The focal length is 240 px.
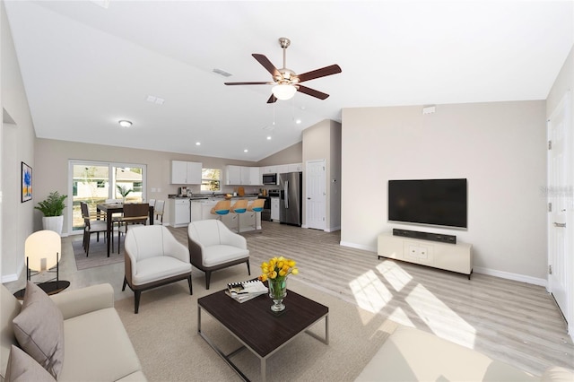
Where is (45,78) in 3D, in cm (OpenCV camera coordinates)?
(-384, -179, 375)

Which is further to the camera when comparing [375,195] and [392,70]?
[375,195]

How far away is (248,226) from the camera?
6.90m

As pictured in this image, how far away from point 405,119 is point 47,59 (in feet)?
18.5

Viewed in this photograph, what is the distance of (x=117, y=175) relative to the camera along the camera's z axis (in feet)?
22.0

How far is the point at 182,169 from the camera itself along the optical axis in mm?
7660

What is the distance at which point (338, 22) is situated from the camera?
98.0 inches

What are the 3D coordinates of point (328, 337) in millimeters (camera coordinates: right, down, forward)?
(356, 1253, 2016)

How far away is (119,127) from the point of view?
564 centimetres

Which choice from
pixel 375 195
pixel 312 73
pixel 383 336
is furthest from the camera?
pixel 375 195

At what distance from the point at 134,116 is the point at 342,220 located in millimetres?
5081

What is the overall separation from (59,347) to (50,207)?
17.5 ft

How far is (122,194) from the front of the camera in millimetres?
6750

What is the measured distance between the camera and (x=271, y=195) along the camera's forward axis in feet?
28.8

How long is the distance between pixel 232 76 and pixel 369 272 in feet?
12.8

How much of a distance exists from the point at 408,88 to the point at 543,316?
3221 mm

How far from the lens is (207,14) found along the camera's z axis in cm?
258

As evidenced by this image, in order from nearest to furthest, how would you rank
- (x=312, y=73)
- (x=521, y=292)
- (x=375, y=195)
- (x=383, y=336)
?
(x=383, y=336), (x=312, y=73), (x=521, y=292), (x=375, y=195)

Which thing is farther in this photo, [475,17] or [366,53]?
[366,53]

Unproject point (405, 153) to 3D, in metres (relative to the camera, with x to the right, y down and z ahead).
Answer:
(2.14, -0.67, 4.25)

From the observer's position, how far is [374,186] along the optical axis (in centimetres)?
462

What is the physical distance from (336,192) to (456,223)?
355cm
